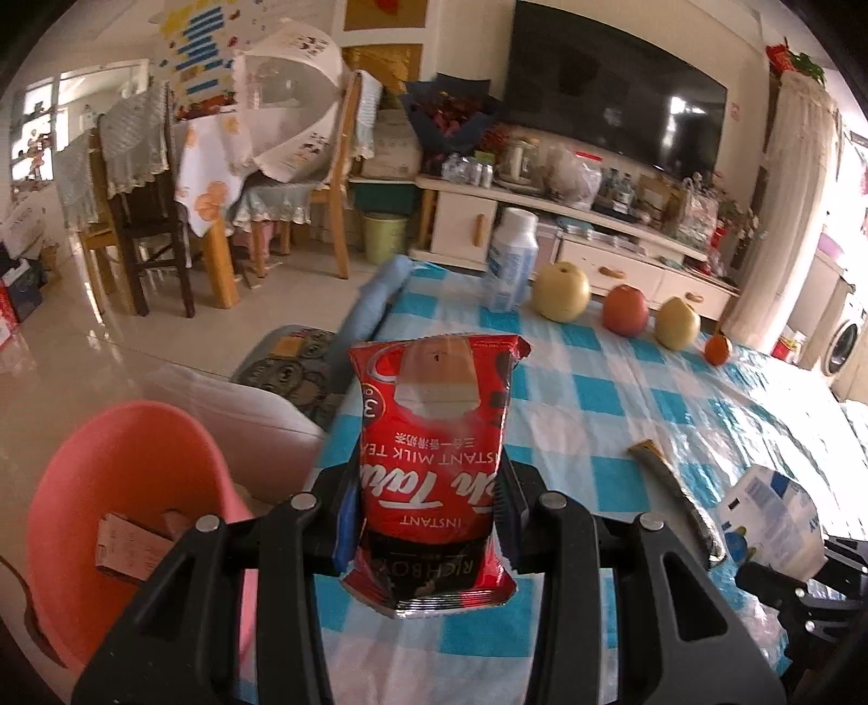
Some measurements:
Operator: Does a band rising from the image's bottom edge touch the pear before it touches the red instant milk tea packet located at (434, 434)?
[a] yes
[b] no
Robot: b
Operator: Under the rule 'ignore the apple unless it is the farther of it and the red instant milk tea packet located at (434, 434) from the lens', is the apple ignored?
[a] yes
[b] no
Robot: b
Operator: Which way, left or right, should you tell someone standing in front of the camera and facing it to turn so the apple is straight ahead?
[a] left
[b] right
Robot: a
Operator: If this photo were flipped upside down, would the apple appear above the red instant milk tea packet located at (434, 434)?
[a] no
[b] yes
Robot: a
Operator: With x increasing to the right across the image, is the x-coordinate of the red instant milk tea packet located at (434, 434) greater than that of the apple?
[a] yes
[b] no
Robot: b
